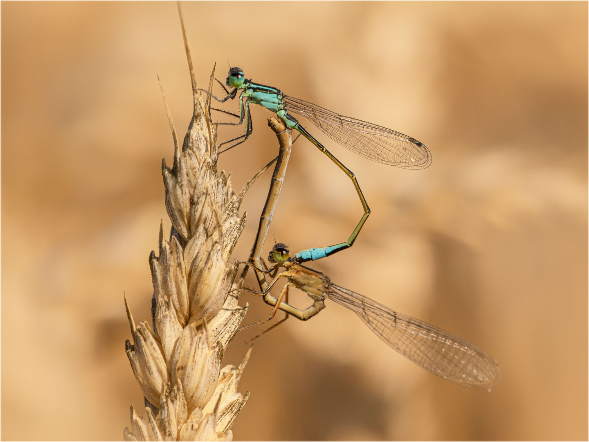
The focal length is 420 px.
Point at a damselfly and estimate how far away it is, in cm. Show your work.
Location: (383, 325)
Endpoints: (259, 270), (500, 379)
Size in pixels = sqrt((500 - 259)**2 + (379 - 270)**2) = 265 px
Real size ~ 2.9 cm
Distance from the camera = focal length * real size / size in pixels = 420 * 2.9 / 265 = 4.6 cm
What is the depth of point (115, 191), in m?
0.058
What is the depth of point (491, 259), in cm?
6.3
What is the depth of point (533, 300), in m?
0.059
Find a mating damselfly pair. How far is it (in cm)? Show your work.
Location: (318, 285)
Endpoints: (238, 68), (466, 386)
Size in pixels = sqrt((466 - 238)**2 + (386 - 68)**2) = 391 px
Real size ~ 4.2 cm
Distance from the camera = focal length * real size / size in pixels = 420 * 4.2 / 391 = 4.5 cm
